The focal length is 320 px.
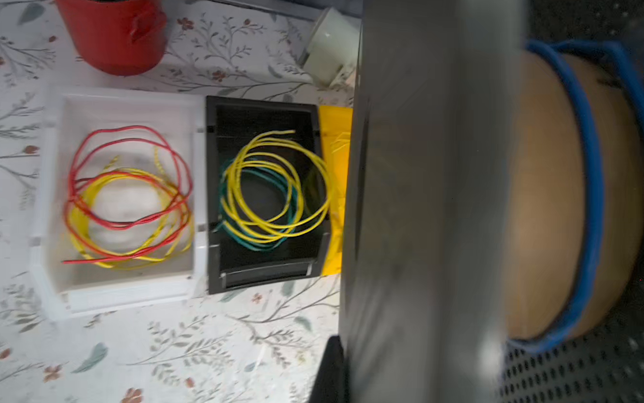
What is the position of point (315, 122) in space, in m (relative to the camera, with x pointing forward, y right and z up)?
(0.368, -0.005, 0.085)

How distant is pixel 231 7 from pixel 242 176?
233mm

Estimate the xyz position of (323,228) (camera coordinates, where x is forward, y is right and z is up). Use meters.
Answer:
(0.347, 0.004, -0.025)

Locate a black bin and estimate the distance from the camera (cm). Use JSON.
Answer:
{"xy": [213, 158], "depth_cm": 32.2}

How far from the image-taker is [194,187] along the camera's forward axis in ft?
1.025

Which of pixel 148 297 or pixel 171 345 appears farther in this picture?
pixel 171 345

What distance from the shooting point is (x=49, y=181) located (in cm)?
27.8

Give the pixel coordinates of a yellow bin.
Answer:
(332, 129)

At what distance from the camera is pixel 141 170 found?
0.348m

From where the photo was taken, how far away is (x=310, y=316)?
405mm

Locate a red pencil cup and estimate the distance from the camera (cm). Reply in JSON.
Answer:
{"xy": [113, 28], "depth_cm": 30.8}

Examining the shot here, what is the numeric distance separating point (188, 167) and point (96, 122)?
87mm

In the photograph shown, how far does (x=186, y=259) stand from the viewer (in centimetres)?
35.4

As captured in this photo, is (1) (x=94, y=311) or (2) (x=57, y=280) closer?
(2) (x=57, y=280)

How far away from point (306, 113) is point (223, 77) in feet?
0.447

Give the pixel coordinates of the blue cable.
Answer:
(593, 179)

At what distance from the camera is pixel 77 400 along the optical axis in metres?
0.324

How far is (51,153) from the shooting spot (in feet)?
0.922

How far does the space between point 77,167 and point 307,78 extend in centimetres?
28.8

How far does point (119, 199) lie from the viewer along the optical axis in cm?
35.4

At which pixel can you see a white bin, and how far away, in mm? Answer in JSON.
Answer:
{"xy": [52, 199], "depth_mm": 279}

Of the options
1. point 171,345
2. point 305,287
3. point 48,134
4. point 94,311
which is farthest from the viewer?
point 305,287
